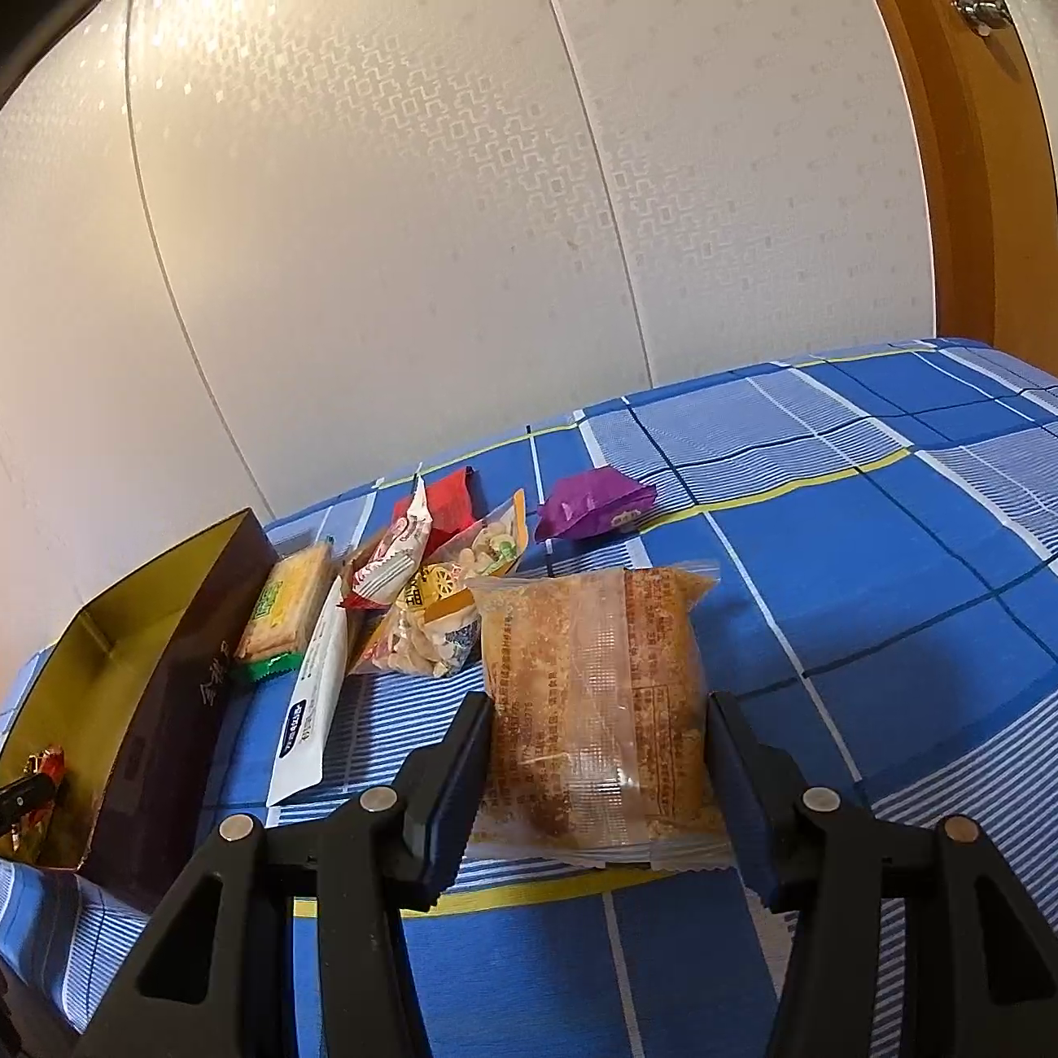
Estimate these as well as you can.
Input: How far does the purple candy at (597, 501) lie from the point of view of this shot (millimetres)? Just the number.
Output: 221
